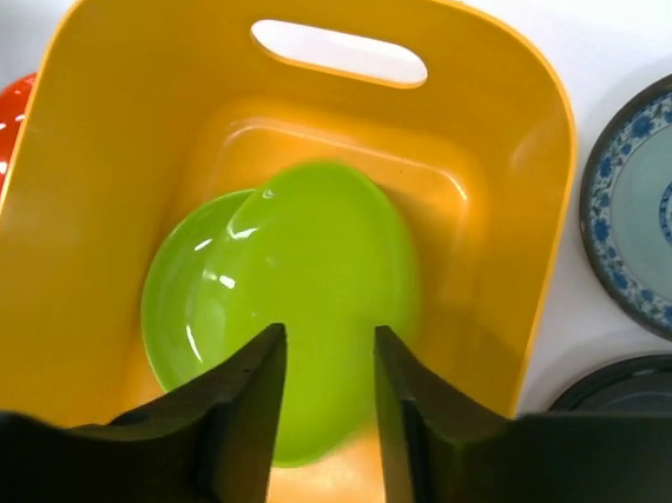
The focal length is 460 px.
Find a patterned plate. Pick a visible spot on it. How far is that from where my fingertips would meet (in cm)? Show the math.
Where the fingertips would meet: at (328, 335), depth ≈ 14.9 cm
Patterned plate: at (646, 203), depth ≈ 25.1 cm
Forward = object depth - fingertip depth = 25.1 - 14.9 = 10.2 cm
Right of the fingertips ≈ 17.0 cm
Down from the fingertips ≈ -5.9 cm
Total distance = sqrt(forward^2 + right^2 + down^2) = sqrt(10.2^2 + 17.0^2 + (-5.9)^2) = 20.7 cm
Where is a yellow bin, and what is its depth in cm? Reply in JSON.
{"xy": [162, 111], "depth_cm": 23.5}
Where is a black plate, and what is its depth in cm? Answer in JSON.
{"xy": [649, 384], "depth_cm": 24.2}
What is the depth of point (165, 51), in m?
0.211
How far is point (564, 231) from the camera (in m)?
0.260
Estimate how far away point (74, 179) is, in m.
0.205
